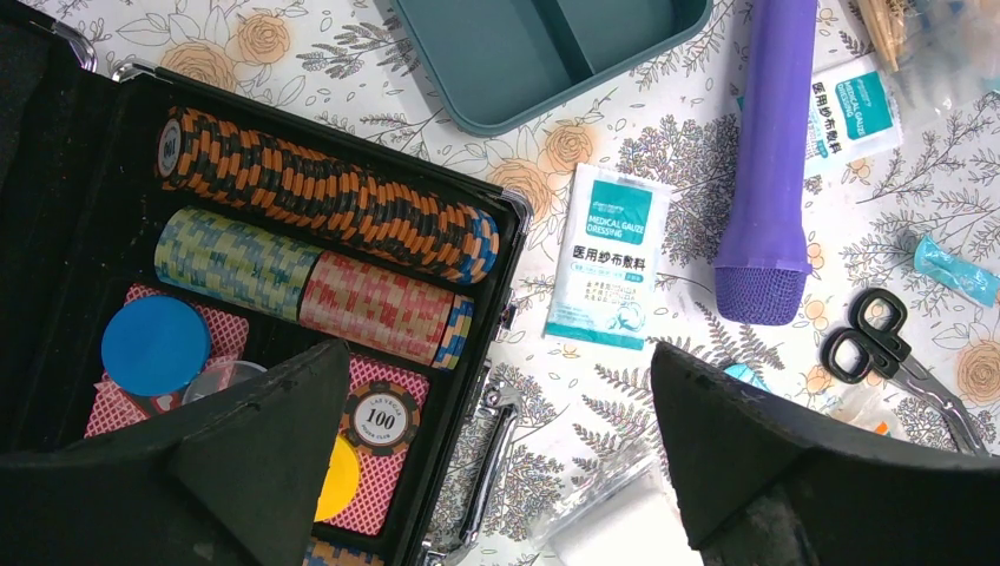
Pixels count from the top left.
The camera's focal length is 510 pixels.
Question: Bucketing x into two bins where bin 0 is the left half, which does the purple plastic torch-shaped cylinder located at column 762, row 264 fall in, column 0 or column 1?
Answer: Column 1.

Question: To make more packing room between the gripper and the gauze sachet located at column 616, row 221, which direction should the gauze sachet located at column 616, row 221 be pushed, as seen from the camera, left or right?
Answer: Right.

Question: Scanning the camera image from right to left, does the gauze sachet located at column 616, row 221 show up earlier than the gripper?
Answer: Yes.

